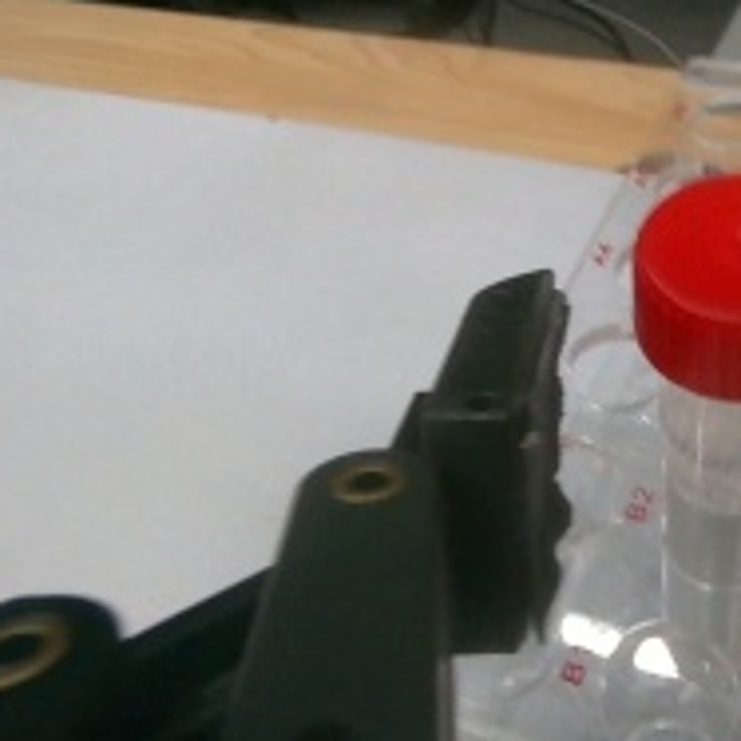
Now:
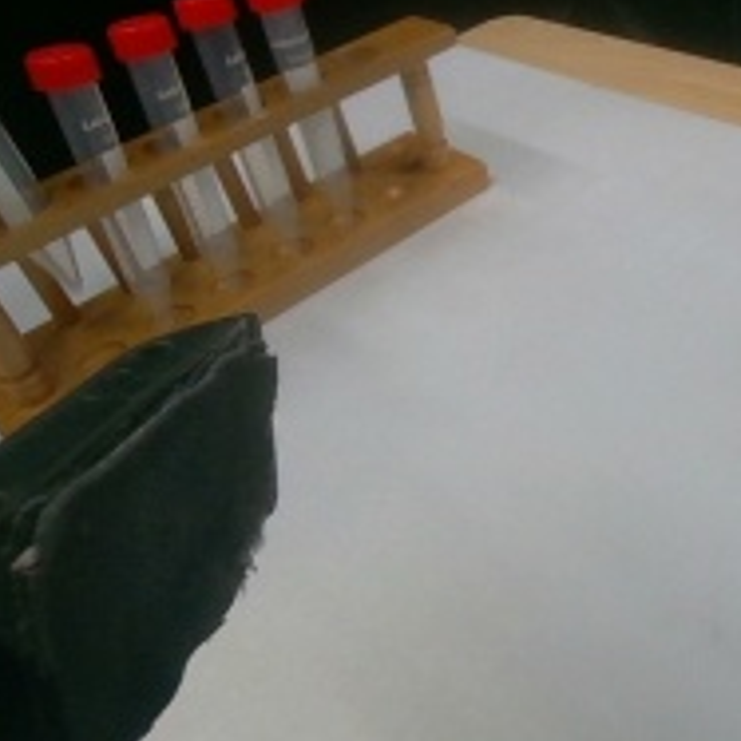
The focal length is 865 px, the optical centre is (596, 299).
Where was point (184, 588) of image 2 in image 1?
on the gripper
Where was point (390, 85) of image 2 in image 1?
out of view
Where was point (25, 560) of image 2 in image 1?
on the gripper
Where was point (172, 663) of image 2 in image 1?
on the gripper
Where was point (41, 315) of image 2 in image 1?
out of view
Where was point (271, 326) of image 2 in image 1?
out of view
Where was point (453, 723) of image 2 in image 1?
out of view
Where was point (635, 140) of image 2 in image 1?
out of view
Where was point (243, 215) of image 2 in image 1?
out of view
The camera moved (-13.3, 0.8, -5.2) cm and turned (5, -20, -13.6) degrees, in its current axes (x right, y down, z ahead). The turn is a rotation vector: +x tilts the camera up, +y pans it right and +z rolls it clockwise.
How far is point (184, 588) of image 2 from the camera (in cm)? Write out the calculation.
In image 1: it moves with the camera, so can't triangulate
Estimated depth ≈ 7.2 cm
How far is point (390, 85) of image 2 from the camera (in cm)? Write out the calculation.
In image 1: out of view, so can't triangulate
Estimated depth ≈ 57.3 cm
